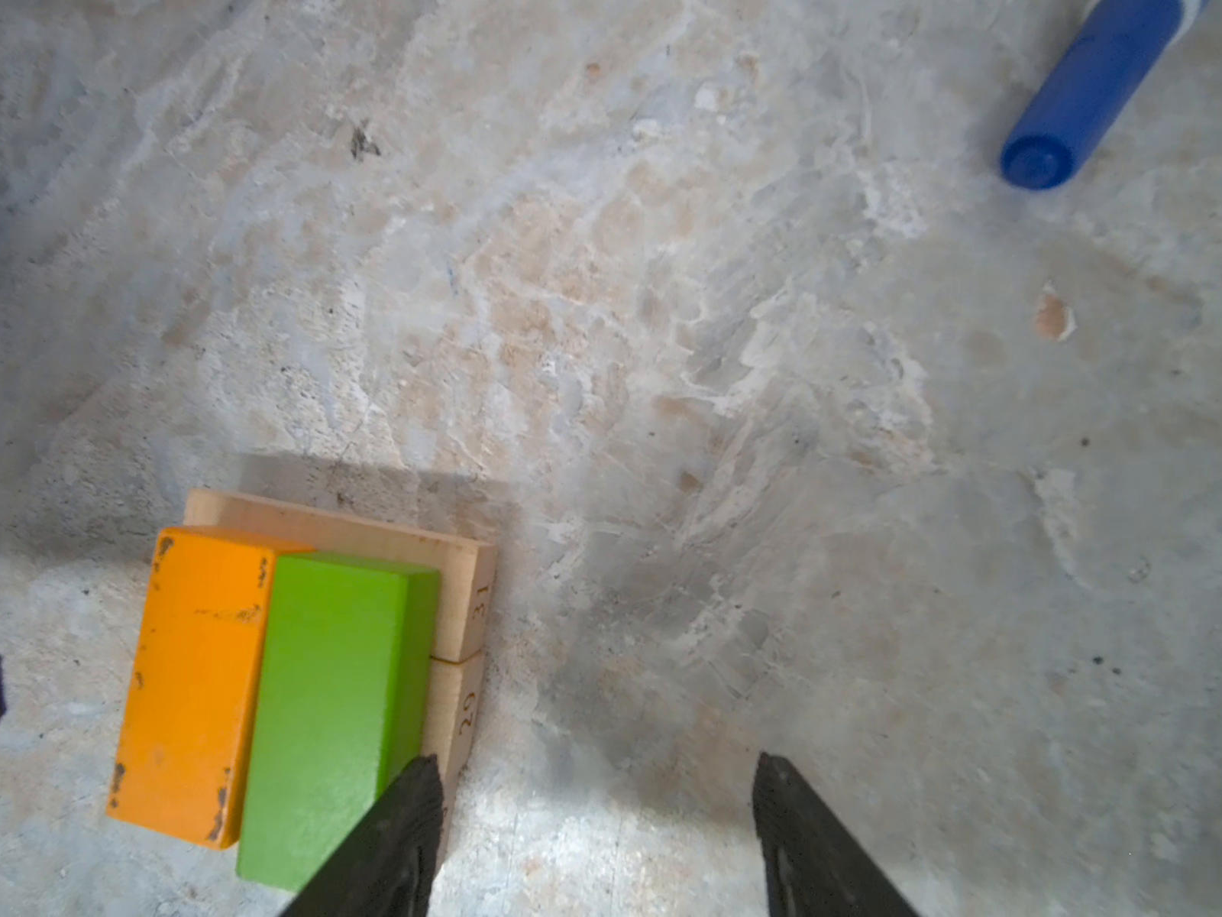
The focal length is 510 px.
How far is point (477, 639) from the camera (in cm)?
12.3
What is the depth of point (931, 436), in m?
0.12
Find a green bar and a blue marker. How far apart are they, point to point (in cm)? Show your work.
Green bar: pixel (353, 609), depth ≈ 10.3 cm
Blue marker: pixel (1127, 33), depth ≈ 10.1 cm
Offset in the image plane ≈ 18.5 cm
Depth offset = 10.3 − 10.1 = 0.2 cm
Straight-line distance = √(offset in the image plane² + depth offset²) = √(18.5² + 0.2²) = 18.5 cm
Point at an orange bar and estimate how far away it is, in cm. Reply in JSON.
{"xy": [180, 769], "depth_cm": 10.6}
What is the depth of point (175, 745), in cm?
10.6
